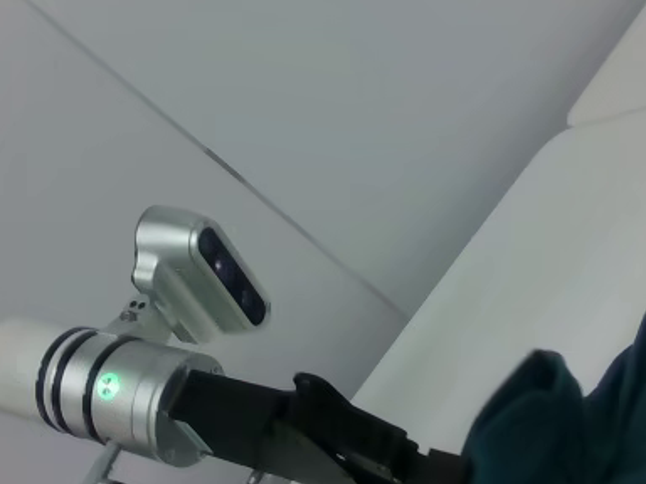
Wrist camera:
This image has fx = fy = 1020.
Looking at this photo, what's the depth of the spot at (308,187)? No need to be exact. About 93 centimetres from the camera.
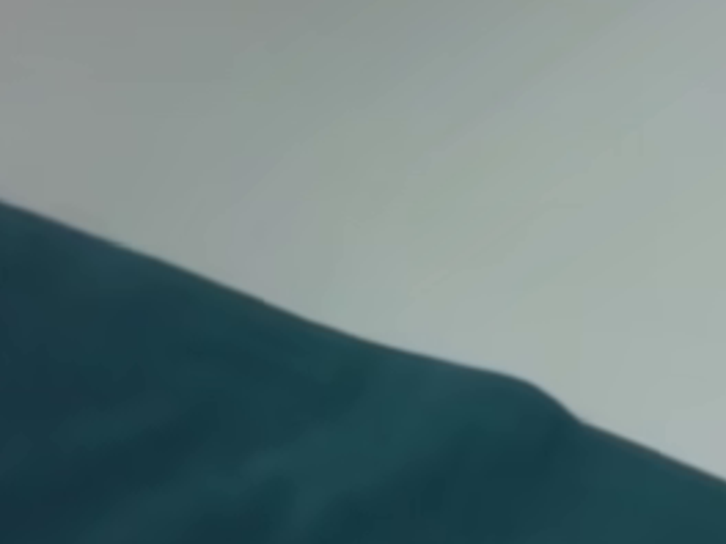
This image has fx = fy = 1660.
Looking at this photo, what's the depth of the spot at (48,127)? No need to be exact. About 52 centimetres from the camera.
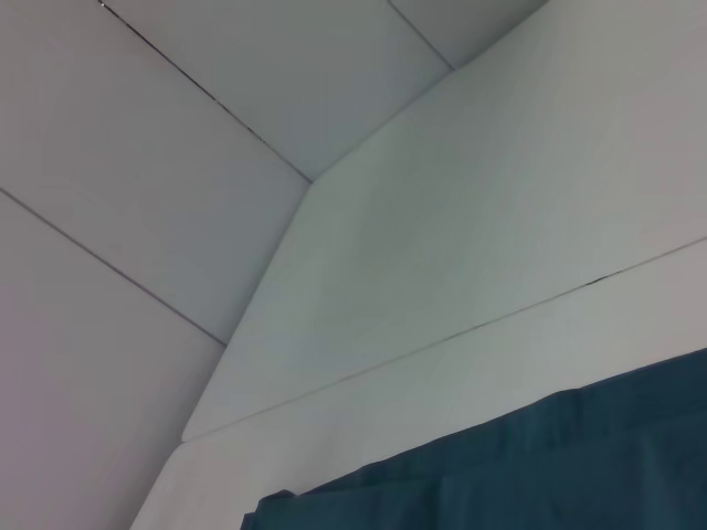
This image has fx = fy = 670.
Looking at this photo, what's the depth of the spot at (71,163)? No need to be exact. About 107 centimetres from the camera.
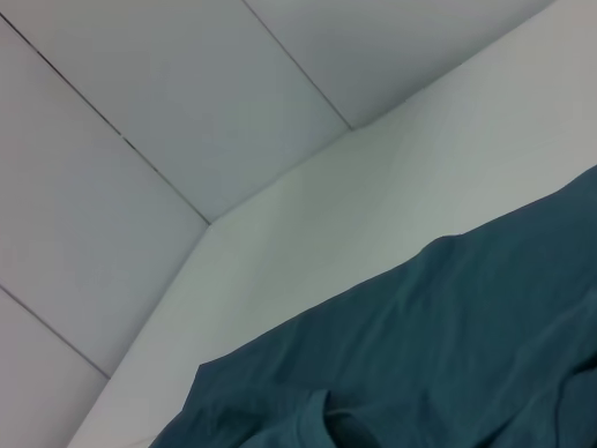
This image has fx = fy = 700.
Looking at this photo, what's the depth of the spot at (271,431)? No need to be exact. About 59 centimetres from the camera.
